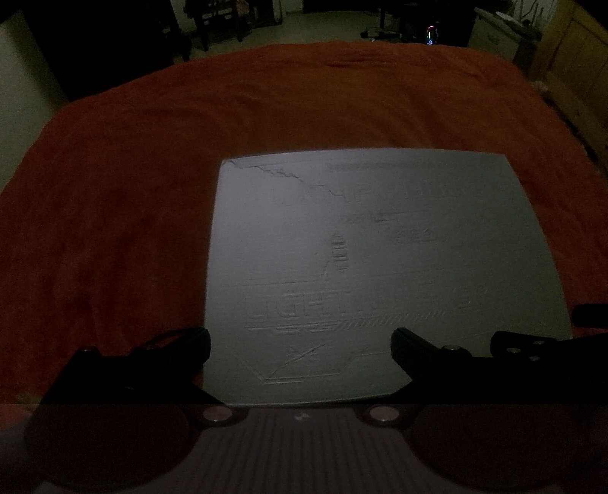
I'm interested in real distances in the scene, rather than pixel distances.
The segment joining point [493, 97] and point [233, 88] has a length of 76.2 cm.
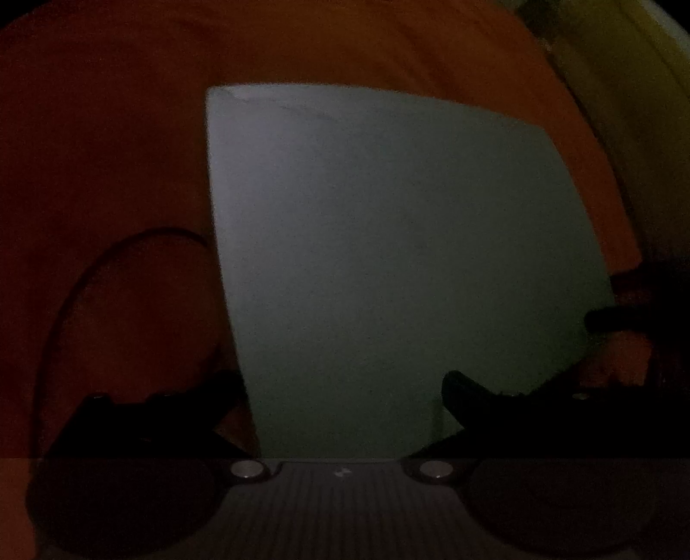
The segment joining point [164, 120] and point [107, 127] has a length of 7.1 cm.
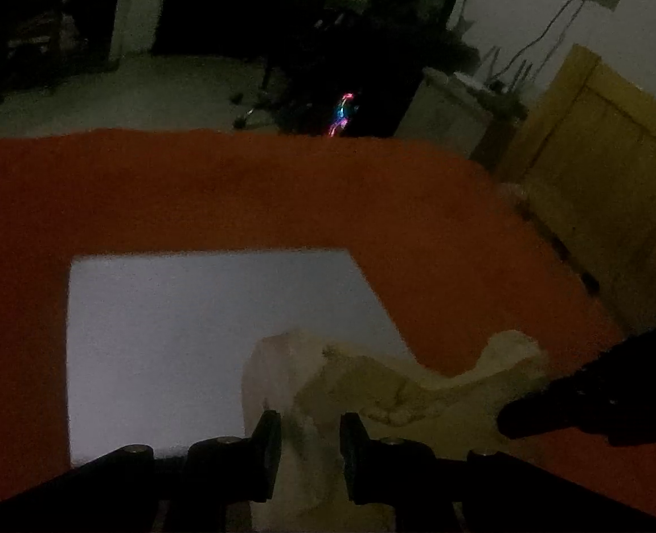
The segment joining point [577, 459] and point [345, 119] has a length of 132.2 cm.
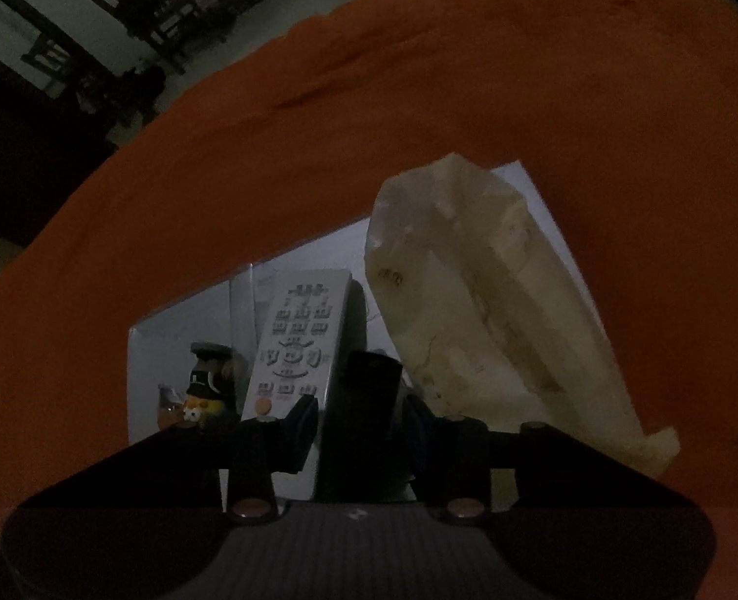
The segment joining point [488, 80] and point [627, 563] has a length of 33.3 cm.
